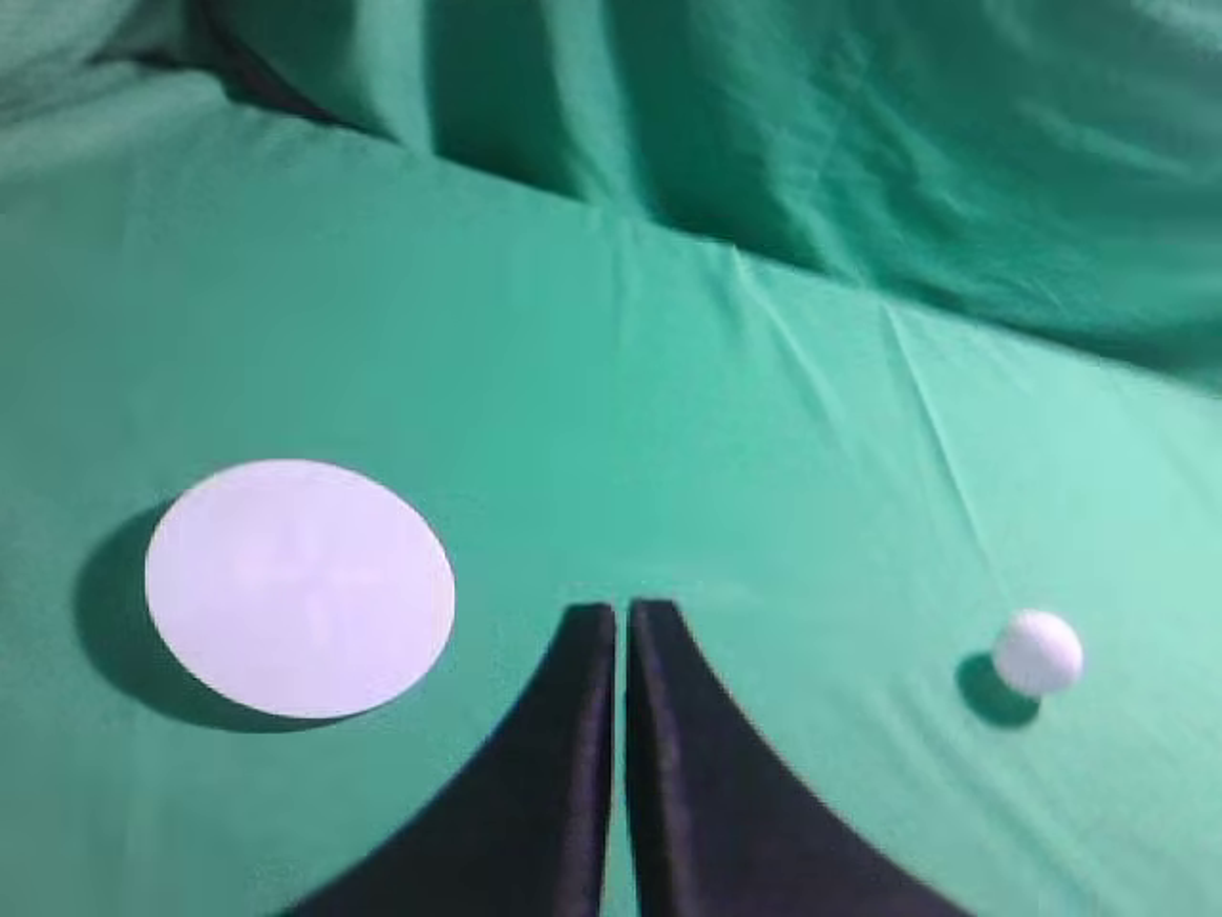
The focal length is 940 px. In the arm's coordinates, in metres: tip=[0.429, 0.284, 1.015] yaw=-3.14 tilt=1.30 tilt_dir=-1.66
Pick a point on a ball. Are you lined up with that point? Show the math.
Ball: at (1037, 654)
Where the gripper would land if lowered vertically: below the image
Gap right in the image ≈ 0.262 m
Gap up in the image ≈ 0.207 m
Image right, in the arm's axes = (cos(yaw), sin(yaw)) = (cos(-3.14), sin(-3.14)) = (-1.000, -0.002)
Image up, in the arm's axes = (-sin(yaw), cos(yaw)) = (0.002, -1.000)
Move = gap right × image right + gap up × image up = 0.262 × (-1.000, -0.002) + 0.207 × (0.002, -1.000) = (-0.262, -0.208) m
Goal = tip + move = (0.429, 0.284) + (-0.262, -0.208) = (0.167, 0.076) m
Length of the move = √((-0.262)² + (-0.208)²) = 0.335 m
Lined up (within 0.02 m)? 0.335 ≥ 0.02, so no
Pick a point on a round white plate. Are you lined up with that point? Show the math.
Round white plate: at (300, 585)
Where the gripper would land if lowered vertically: below the image
Gap right in the image ≈ -0.061 m
Gap up in the image ≈ 0.175 m
Image right, in the arm's axes = (cos(yaw), sin(yaw)) = (cos(-3.14), sin(-3.14)) = (-1.000, -0.002)
Image up, in the arm's axes = (-sin(yaw), cos(yaw)) = (0.002, -1.000)
Move = gap right × image right + gap up × image up = -0.061 × (-1.000, -0.002) + 0.175 × (0.002, -1.000) = (0.061, -0.175) m
Goal = tip + move = (0.429, 0.284) + (0.061, -0.175) = (0.490, 0.109) m
Length of the move = √(0.061² + (-0.175)²) = 0.185 m
Lined up (within 0.02 m)? 0.185 ≥ 0.02, so no
